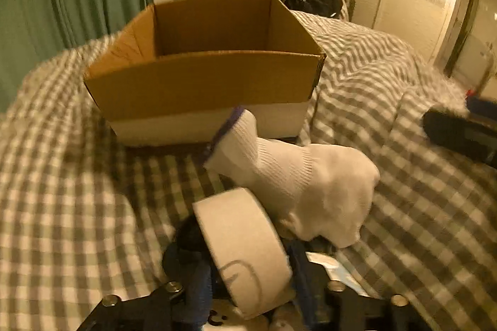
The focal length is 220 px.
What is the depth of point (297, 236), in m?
0.154
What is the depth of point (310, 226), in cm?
14.9
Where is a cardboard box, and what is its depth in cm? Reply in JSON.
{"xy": [188, 61], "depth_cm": 12.1}
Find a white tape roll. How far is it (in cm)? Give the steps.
Position in the image: (249, 257)
Opposite edges: (215, 263), (277, 236)
Size in pixels = √((277 - 215)² + (263 - 236)²) = 68 px
True size ≈ 3.2 cm
Distance from the camera = focal length · true size / size in pixels = 220 · 3.2 / 68 = 10.4 cm
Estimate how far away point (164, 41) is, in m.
0.266
